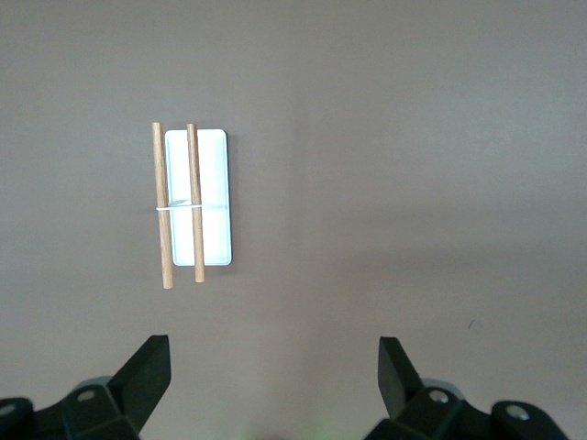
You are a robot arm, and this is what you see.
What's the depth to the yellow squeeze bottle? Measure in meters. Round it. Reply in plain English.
I can't tell, because I don't see any yellow squeeze bottle.

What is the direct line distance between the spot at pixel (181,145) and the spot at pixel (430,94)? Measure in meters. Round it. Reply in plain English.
From the spot at pixel (181,145) to the spot at pixel (430,94) it is 0.44 m.

